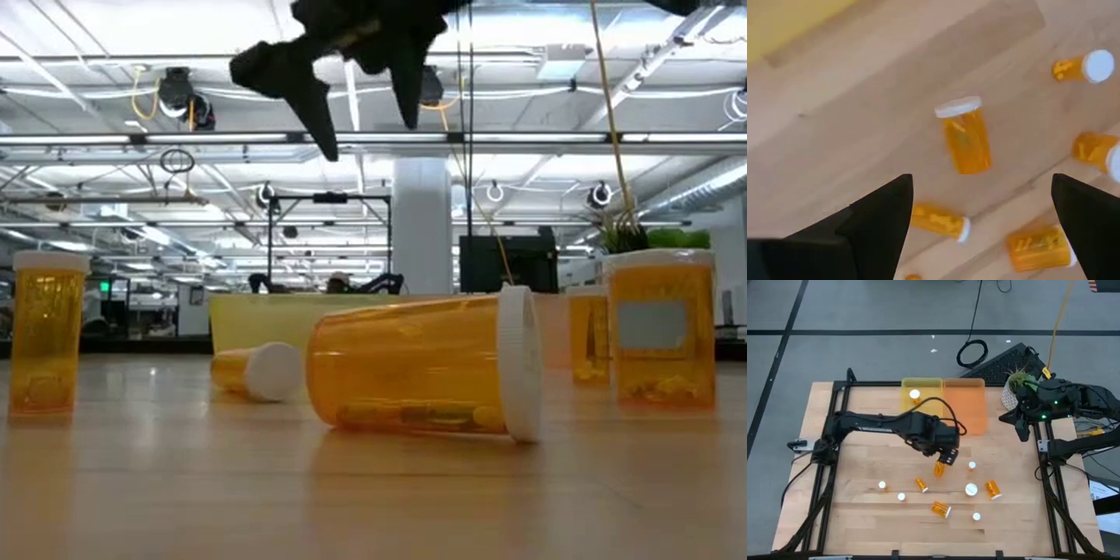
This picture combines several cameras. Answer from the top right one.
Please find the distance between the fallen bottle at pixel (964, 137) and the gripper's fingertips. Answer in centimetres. Looks like 12.5 cm.
